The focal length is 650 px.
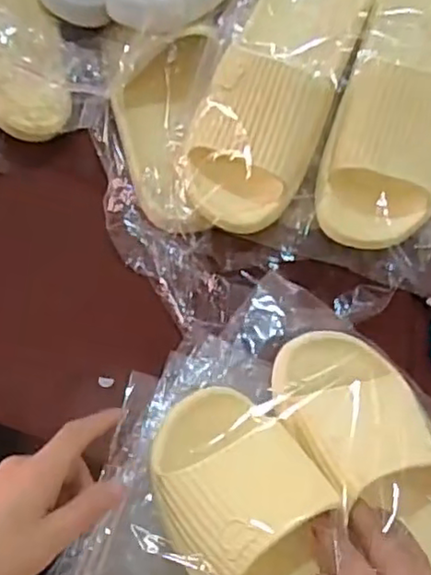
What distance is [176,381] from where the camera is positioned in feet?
1.77

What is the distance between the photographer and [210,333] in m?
0.56

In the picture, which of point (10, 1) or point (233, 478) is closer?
point (233, 478)

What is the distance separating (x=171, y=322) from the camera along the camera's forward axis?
55.9 centimetres

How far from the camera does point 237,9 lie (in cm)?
61.5

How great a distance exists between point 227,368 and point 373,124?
0.723 feet

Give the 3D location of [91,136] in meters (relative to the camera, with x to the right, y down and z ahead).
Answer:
(-0.114, -0.130, 0.610)

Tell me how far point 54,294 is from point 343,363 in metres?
0.27

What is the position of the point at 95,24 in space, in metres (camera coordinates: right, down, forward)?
(-0.113, -0.234, 0.640)

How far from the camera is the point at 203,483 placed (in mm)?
390

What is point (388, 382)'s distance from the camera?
46.7 centimetres

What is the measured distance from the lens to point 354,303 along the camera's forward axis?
1.890ft

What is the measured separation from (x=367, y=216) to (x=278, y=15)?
7.23 inches

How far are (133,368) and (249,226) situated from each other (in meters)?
0.15

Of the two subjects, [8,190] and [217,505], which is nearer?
[217,505]

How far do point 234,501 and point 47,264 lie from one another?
31.4 centimetres

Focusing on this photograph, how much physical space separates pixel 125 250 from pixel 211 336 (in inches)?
4.44

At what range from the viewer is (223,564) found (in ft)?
1.21

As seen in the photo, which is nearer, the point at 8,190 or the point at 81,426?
the point at 81,426

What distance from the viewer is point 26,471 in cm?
35.9

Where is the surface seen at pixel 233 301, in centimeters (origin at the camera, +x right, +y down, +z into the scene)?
(1.4, 1.6, 56.7)
